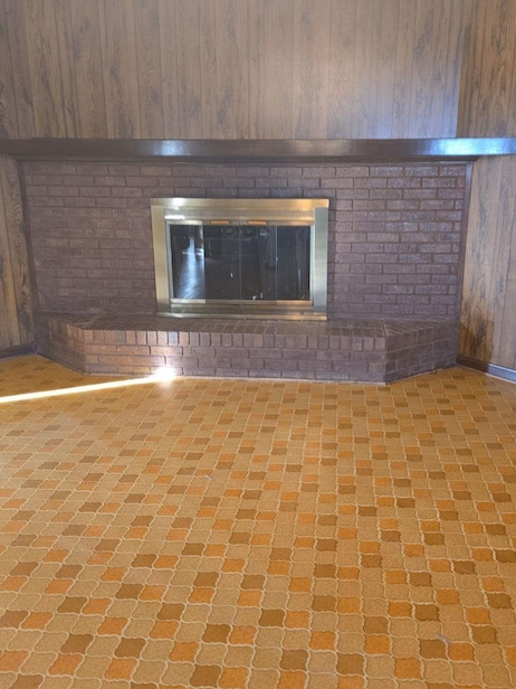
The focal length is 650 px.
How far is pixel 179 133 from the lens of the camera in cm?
424

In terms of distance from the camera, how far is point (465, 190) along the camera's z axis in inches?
160

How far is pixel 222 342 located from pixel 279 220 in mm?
891

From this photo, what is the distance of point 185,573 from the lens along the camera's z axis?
7.42 ft

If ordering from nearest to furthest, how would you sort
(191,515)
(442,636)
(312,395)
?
1. (442,636)
2. (191,515)
3. (312,395)

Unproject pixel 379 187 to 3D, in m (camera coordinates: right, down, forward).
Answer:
(0.79, -1.02, 4.18)

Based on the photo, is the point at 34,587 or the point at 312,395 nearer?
the point at 34,587

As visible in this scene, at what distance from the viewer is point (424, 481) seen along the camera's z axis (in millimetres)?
2830

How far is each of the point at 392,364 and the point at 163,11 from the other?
263cm

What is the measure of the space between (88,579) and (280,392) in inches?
74.5

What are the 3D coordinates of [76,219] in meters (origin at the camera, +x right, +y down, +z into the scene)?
(-1.25, -0.86, 4.48)

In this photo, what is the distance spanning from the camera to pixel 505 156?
3.81 meters

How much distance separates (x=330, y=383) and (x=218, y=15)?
2401 millimetres

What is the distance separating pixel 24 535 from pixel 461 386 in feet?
8.56

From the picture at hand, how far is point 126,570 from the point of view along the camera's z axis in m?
2.28

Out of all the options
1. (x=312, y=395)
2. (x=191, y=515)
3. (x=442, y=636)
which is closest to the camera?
(x=442, y=636)

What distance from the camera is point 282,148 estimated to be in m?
3.87

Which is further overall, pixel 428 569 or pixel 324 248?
pixel 324 248

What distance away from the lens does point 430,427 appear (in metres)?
3.36

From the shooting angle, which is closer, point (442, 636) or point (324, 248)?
point (442, 636)

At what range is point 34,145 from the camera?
4.05 metres

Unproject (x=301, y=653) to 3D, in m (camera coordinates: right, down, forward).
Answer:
(0.13, 0.90, 1.90)

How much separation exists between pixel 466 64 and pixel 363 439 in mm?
2363
